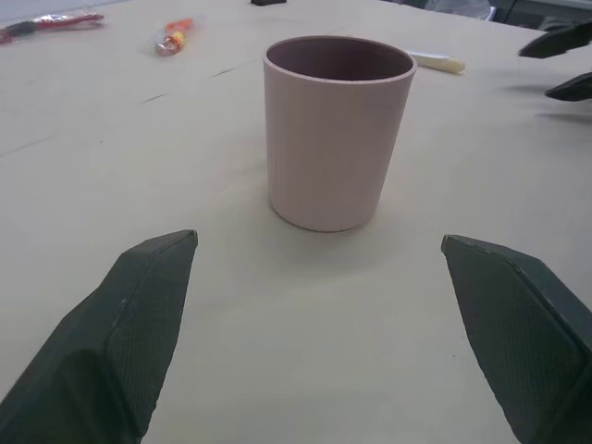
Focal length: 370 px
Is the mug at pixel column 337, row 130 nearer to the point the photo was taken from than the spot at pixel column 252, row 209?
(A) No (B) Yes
B
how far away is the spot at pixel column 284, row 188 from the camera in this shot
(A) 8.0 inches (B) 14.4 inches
A
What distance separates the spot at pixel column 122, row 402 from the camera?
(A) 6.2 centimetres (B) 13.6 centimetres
A
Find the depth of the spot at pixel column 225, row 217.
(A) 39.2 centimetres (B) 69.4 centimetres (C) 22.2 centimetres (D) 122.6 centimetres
C
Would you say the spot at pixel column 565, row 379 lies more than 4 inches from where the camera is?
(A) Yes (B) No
B
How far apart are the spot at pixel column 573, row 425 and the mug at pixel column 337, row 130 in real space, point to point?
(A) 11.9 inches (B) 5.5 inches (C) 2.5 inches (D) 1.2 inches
B
